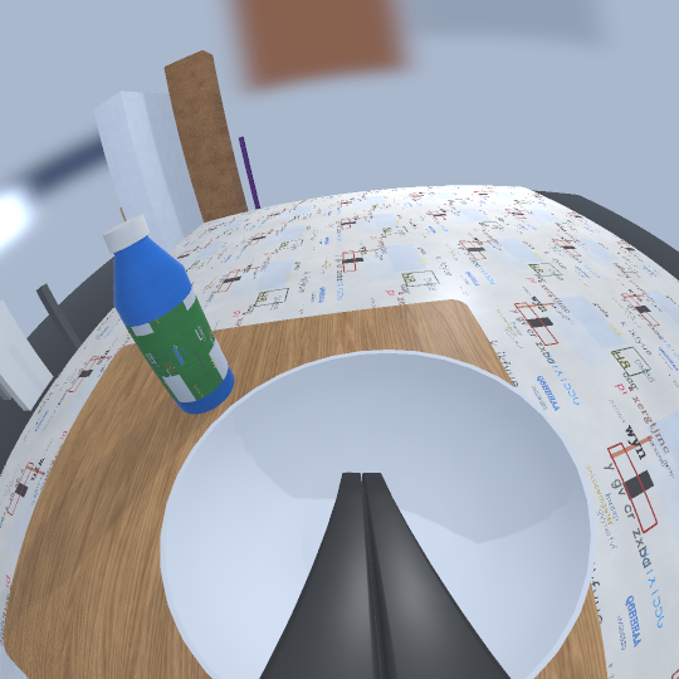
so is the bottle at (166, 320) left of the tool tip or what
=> Yes
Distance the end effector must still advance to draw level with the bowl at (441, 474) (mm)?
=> Approximately 38 millimeters
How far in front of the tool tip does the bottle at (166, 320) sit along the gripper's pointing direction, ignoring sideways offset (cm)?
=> Approximately 7.6 centimeters
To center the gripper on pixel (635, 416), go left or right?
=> Right
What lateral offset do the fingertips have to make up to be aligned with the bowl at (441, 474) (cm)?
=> 4.9 centimeters right
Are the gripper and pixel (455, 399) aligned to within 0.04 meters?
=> No
